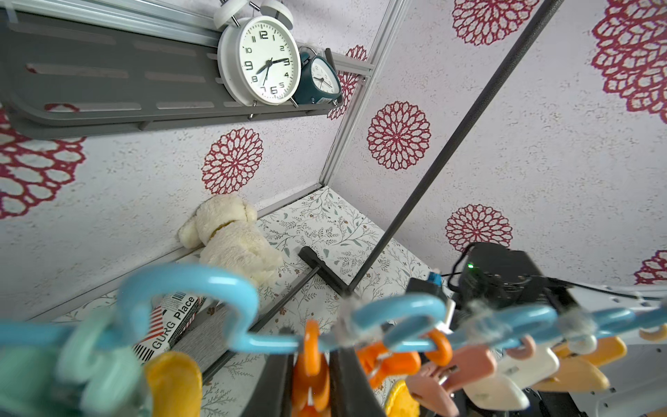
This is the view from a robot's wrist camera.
Tell me how far into the scene the surface at (409, 117) sits, measured from the camera. 77.1 centimeters.
How far off is the surface at (430, 149) from whoever took this picture? 76.1 centimeters.
What distance separates the surface at (512, 92) from the camera? 60.4 centimeters.
Guess how far the surface at (430, 23) is from the lens. 66.8 centimeters.
